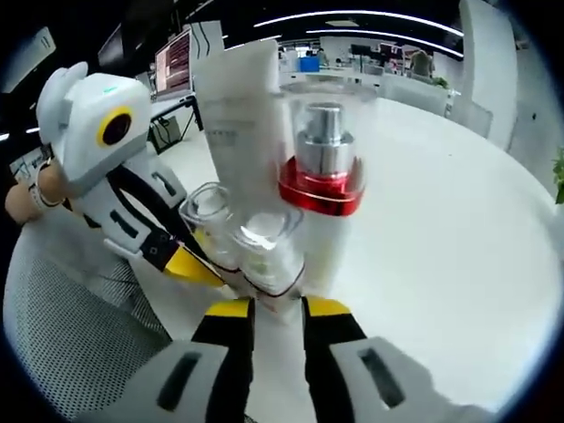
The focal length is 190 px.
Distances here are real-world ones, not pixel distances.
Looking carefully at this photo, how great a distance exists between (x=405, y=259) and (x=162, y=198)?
24.1 centimetres

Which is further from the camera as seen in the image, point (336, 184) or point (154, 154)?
point (154, 154)

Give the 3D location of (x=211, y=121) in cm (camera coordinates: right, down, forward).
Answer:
(-3.7, -4.8, 9.0)

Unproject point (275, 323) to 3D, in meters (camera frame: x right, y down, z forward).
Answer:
(-0.005, 0.098, 0.149)

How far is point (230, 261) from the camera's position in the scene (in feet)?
0.33

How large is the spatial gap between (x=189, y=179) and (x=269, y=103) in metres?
0.32

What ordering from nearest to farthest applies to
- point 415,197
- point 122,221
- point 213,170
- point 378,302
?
point 122,221 < point 378,302 < point 415,197 < point 213,170

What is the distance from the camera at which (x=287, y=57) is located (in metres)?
2.21

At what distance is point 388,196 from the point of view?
9.77 inches

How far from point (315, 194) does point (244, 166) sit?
41 millimetres

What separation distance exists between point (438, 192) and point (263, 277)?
1.048 ft

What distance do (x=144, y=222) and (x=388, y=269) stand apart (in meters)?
0.22

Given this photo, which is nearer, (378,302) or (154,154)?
(154,154)

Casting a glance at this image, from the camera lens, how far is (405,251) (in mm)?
182

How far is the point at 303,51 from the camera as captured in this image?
153.40 inches

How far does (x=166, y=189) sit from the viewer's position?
0.438 feet

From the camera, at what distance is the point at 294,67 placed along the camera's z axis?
225.1 centimetres

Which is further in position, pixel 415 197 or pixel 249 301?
pixel 415 197

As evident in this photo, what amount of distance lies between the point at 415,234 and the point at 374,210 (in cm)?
6.5

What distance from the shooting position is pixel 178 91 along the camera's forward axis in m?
0.48

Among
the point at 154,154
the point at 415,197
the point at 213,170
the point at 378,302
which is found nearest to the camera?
the point at 154,154

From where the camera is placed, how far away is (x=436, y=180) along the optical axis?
10.46 inches

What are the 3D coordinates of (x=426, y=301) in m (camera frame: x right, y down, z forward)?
(0.146, 0.090, 0.136)
